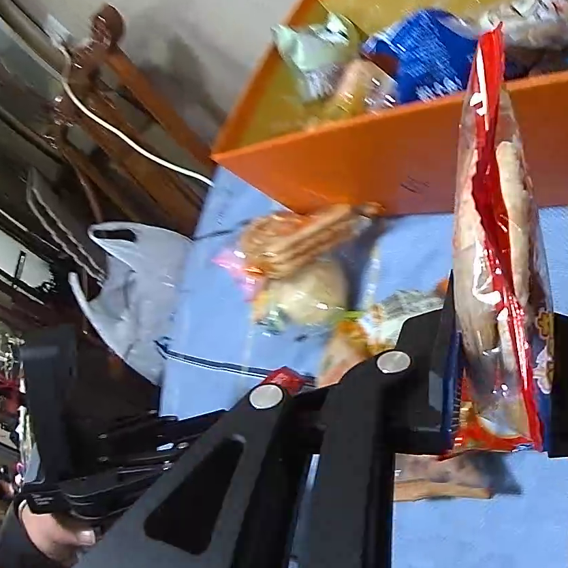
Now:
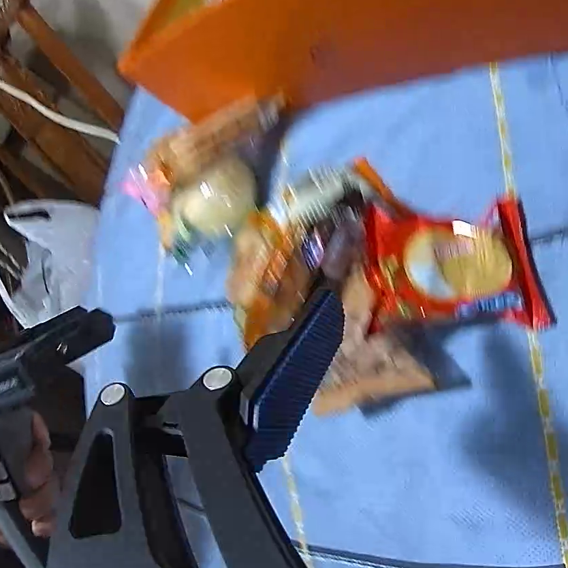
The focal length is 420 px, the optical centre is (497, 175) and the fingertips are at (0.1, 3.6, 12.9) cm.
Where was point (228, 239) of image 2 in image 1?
[320, 332]
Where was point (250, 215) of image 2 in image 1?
[340, 319]
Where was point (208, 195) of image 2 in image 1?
[302, 296]
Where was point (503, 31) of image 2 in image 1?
out of view
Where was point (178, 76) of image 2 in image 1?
[270, 175]
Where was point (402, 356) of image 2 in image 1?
[465, 469]
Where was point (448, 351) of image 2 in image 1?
[505, 462]
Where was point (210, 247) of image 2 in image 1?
[302, 336]
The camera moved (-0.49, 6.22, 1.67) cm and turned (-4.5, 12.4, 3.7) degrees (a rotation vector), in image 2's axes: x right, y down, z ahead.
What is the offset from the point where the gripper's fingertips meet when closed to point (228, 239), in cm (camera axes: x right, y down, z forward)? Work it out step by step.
Same point in image 1: (320, 332)
Lens distortion: too large to triangulate
Estimated depth ≈ 23.8 cm
Right of the camera ≈ -18.1 cm
Down from the camera ≈ 4.3 cm
From the fingertips = (right, down, depth) − fingertips = (-18.1, 4.3, 23.8) − (0.1, 3.6, 12.9) = (-18.2, 0.7, 10.9) cm
Between the fingers? no
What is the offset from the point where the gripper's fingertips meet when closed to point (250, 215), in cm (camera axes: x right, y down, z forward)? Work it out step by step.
Same point in image 1: (340, 319)
Lens distortion: too large to triangulate
Estimated depth ≈ 23.6 cm
Right of the camera ≈ -15.9 cm
Down from the camera ≈ 2.6 cm
From the fingertips = (right, down, depth) − fingertips = (-15.9, 2.6, 23.6) − (0.1, 3.6, 12.9) = (-16.0, -1.0, 10.7) cm
Between the fingers? no
